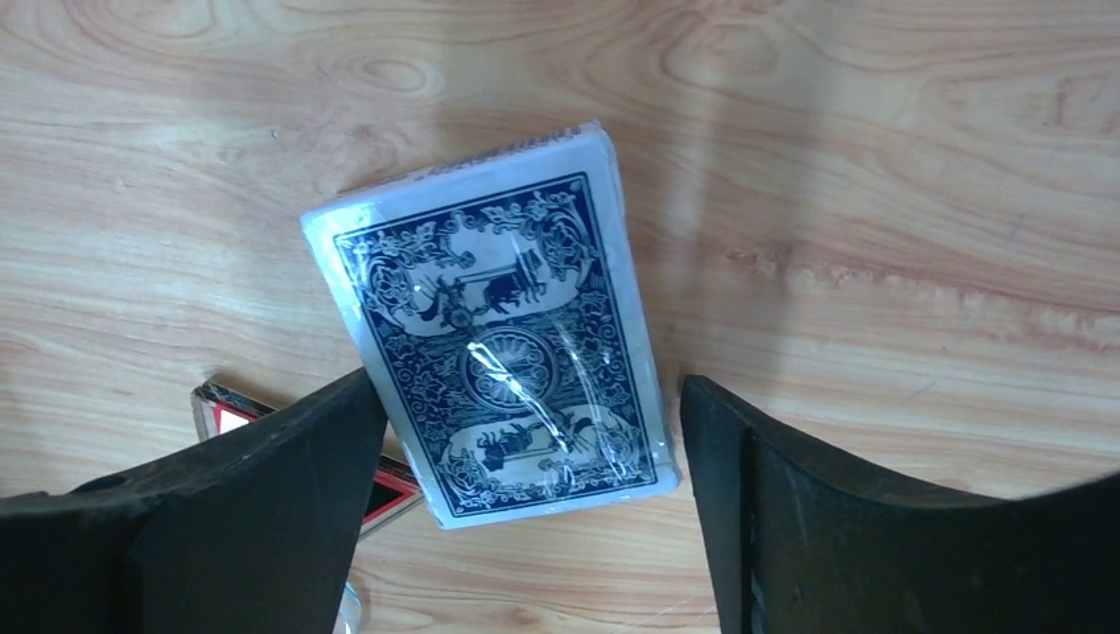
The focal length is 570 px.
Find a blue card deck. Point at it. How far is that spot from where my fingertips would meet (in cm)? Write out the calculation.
Where the fingertips would meet: pixel (531, 382), depth ~ 14.9 cm
Blue card deck: pixel (472, 254), depth ~ 11.9 cm
Forward = object depth - fingertip depth = 11.9 - 14.9 = -3.0 cm
Right of the fingertips ~ -1.1 cm
Down from the fingertips ~ -3.1 cm
Distance = sqrt(forward**2 + right**2 + down**2) = sqrt((-3.0)**2 + (-1.1)**2 + (-3.1)**2) = 4.5 cm
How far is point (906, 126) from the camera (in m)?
0.124
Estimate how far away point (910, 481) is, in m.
0.080
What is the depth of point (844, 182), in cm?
12.9
